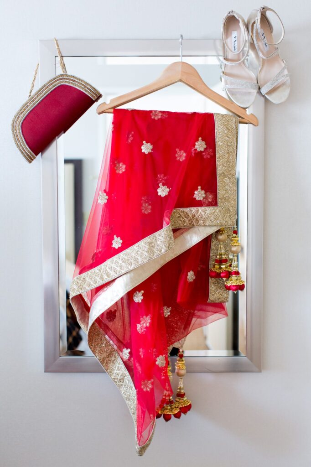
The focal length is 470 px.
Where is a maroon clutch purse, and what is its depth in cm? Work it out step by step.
Location: (51, 111)
Opposite edges: (18, 148), (81, 80)
Span in pixels = √((81 - 18)² + (148 - 80)²) = 93 px
True span ≈ 25.6 cm
Depth = focal length × true span / span in pixels = 470 × 25.6 / 93 = 129.4 cm
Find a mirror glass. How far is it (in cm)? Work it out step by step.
Location: (86, 173)
Opposite edges: (117, 59), (187, 355)
Span in pixels = √((187 - 117)² + (355 - 59)²) = 304 px
True span ≈ 89.2 cm
Depth = focal length × true span / span in pixels = 470 × 89.2 / 304 = 137.9 cm
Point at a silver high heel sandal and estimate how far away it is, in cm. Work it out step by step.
Location: (269, 57)
Opposite edges: (258, 8), (279, 102)
Span in pixels = √((279 - 258)² + (102 - 8)²) = 96 px
True span ≈ 27.2 cm
Depth = focal length × true span / span in pixels = 470 × 27.2 / 96 = 133.2 cm
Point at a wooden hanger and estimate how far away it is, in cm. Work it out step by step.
Location: (187, 79)
Opposite edges: (100, 104), (256, 117)
Span in pixels = √((256 - 100)² + (117 - 104)²) = 157 px
True span ≈ 40.2 cm
Depth = focal length × true span / span in pixels = 470 × 40.2 / 157 = 120.3 cm
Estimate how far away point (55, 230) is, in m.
1.357
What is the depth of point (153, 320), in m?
1.153
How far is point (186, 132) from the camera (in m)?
1.194
